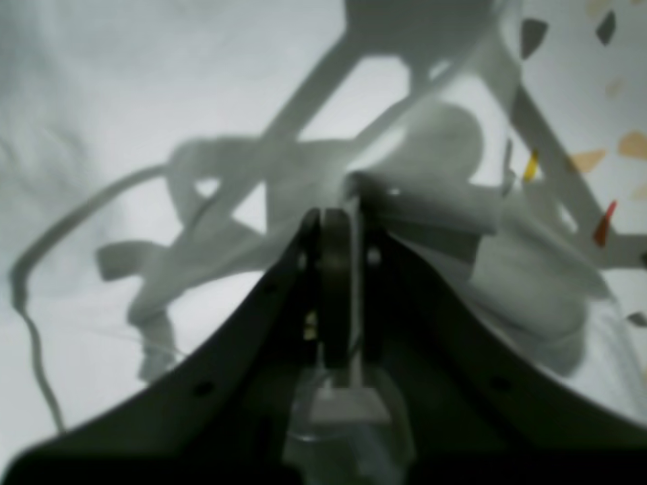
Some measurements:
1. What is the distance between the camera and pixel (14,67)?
11.2 centimetres.
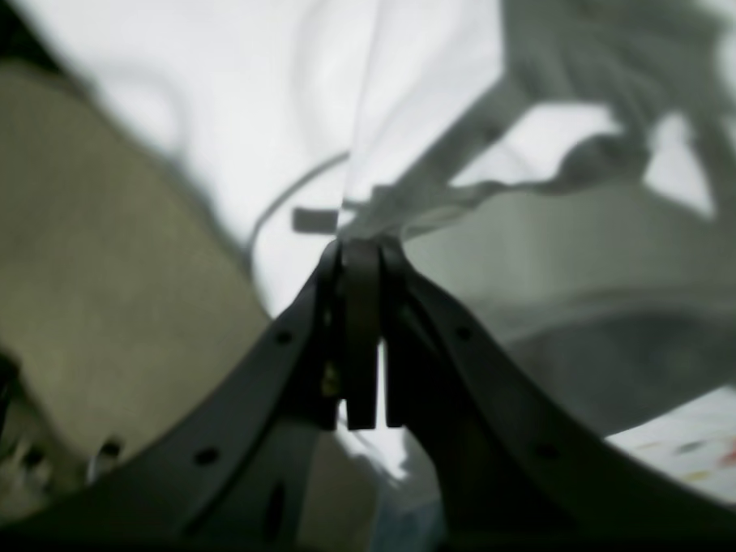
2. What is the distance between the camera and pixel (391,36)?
15.8 centimetres.
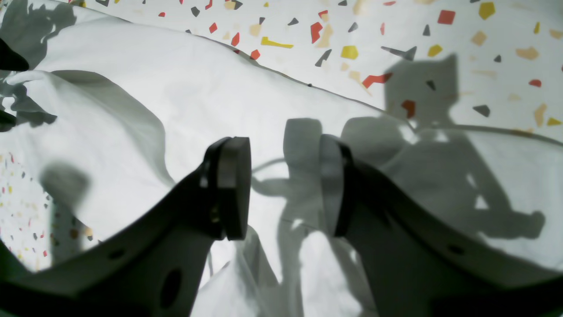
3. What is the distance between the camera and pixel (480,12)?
15.3 centimetres.
